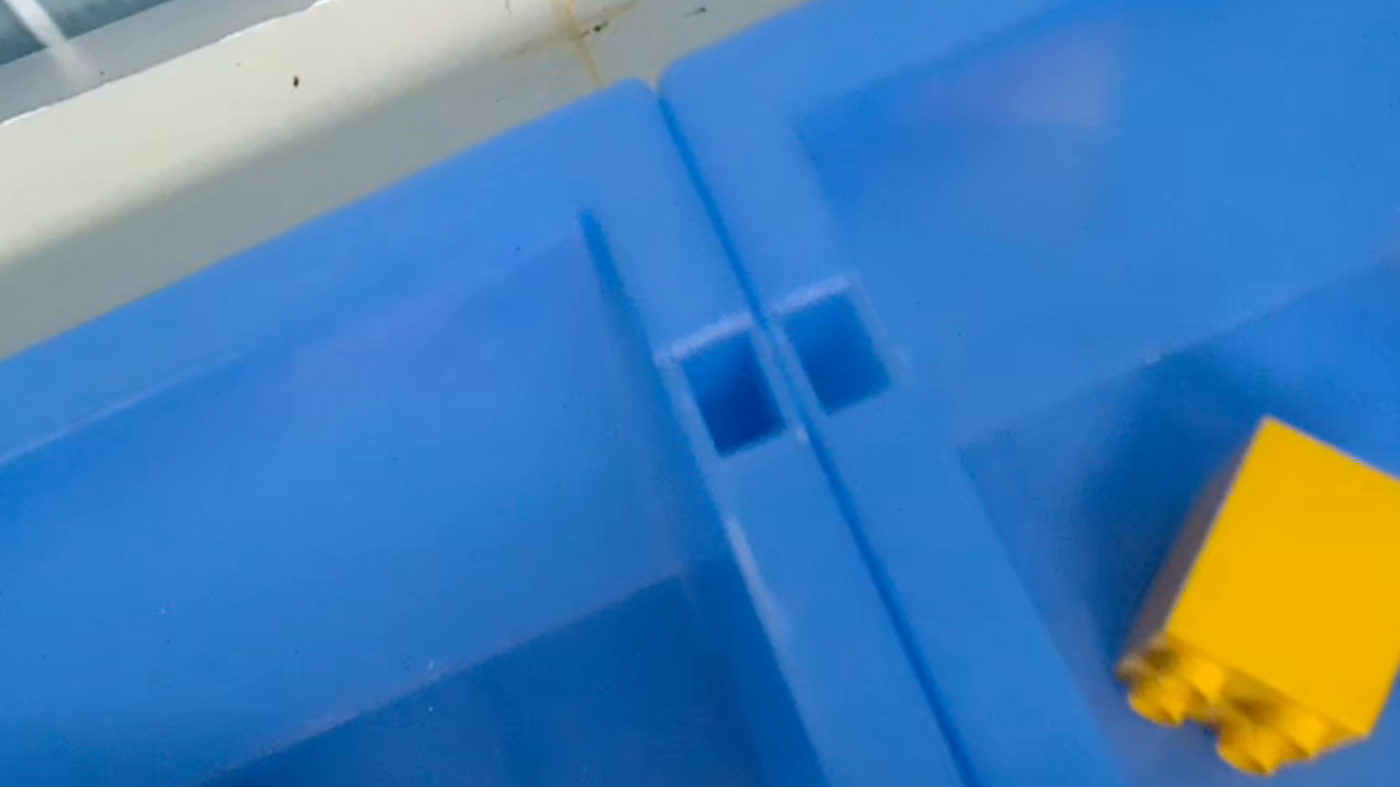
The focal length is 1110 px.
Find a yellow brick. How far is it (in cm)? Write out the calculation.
Location: (1302, 575)
Opposite edges: (1219, 751), (1358, 460)
Size in the image = √((1358 - 1219)² + (751 - 460)²) = 322 px
Real size ≈ 4.8 cm
Distance = focal length · real size / size in the image = 1110 · 4.8 / 322 = 16.5 cm
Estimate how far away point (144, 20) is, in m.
0.287
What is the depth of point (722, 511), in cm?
10.6
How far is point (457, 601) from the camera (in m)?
0.183
